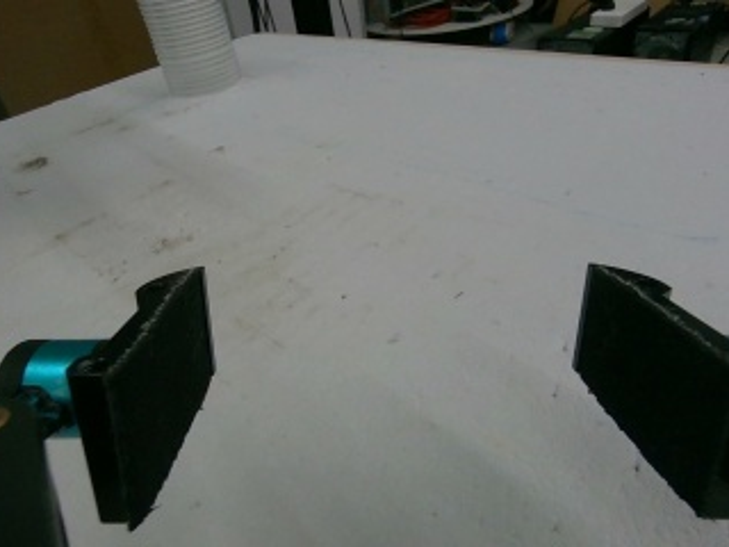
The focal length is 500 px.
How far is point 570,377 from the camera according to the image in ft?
0.508

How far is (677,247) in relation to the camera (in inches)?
7.71

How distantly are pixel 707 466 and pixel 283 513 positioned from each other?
10.0 centimetres

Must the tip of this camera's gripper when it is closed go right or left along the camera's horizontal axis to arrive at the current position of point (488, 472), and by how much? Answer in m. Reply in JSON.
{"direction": "right", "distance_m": 0.030}

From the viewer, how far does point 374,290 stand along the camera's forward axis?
19.8 centimetres

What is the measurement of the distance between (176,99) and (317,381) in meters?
0.375

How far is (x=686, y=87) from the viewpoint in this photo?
313 millimetres

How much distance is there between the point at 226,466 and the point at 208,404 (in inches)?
0.99

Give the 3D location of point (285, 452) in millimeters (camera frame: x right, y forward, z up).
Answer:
(-24, 146, -53)

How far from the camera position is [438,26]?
229.3 centimetres

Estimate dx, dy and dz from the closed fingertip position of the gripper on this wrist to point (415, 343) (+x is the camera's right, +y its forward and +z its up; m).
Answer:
(0.014, 0.061, -0.018)

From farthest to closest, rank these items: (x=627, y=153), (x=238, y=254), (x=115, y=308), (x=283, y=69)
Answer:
(x=283, y=69) → (x=627, y=153) → (x=238, y=254) → (x=115, y=308)

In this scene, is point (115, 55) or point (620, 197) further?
point (115, 55)

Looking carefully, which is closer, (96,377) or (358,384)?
(96,377)

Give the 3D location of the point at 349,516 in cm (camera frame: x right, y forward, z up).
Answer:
(-0.4, 12.9, -6.4)

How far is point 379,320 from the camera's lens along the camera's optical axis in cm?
18.5

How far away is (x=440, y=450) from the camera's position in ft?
0.462

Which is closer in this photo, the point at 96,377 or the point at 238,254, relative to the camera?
the point at 96,377

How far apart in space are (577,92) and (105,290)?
308 mm

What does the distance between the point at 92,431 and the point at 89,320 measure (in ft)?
0.533

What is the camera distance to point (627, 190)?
0.760 feet

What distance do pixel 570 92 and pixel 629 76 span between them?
1.83 inches

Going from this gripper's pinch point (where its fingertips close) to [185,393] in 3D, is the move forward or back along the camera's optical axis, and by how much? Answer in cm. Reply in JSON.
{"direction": "back", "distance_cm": 2.5}

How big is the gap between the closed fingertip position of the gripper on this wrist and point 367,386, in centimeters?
5.8

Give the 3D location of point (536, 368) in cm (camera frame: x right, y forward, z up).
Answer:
(5.4, 15.9, -3.0)

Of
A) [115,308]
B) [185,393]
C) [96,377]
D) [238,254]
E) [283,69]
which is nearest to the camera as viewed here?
[96,377]

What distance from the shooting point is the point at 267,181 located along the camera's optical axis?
28.7 cm
